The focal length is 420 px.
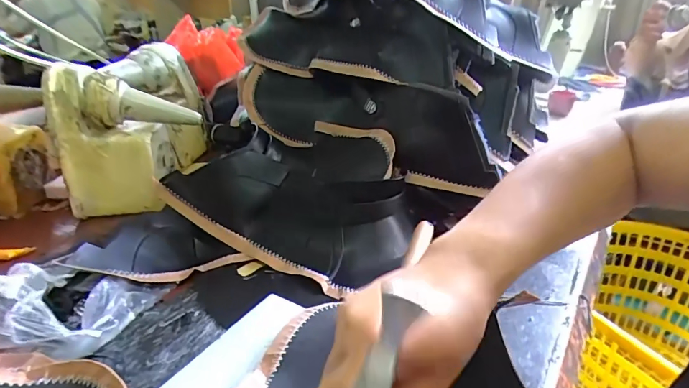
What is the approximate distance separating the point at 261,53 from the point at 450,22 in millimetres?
302

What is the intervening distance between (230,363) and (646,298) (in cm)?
112.6

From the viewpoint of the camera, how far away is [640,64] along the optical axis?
1.092m

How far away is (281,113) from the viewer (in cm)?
72.2

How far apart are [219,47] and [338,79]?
574mm

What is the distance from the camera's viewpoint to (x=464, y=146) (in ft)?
1.828

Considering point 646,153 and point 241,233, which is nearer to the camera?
point 646,153

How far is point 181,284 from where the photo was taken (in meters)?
0.486

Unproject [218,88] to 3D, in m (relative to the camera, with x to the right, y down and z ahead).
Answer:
(-0.309, -0.257, 1.023)

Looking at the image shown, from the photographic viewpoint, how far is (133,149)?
563 millimetres

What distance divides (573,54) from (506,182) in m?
1.314

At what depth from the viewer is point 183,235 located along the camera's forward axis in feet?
1.801

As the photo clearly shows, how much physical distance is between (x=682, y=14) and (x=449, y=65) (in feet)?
2.280

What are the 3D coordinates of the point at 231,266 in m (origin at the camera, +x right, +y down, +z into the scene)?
(-0.135, 0.088, 0.503)

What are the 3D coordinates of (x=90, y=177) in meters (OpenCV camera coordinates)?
(-0.349, -0.022, 0.574)

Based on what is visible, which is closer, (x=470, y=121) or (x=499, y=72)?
(x=470, y=121)

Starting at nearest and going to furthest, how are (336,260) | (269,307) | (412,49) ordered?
(269,307), (336,260), (412,49)

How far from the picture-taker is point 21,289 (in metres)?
0.367

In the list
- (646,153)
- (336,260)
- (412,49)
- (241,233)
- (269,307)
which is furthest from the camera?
(412,49)

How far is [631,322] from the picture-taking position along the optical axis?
1.077m

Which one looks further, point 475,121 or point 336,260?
point 475,121

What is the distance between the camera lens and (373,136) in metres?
0.568

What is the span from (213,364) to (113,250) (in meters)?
0.224
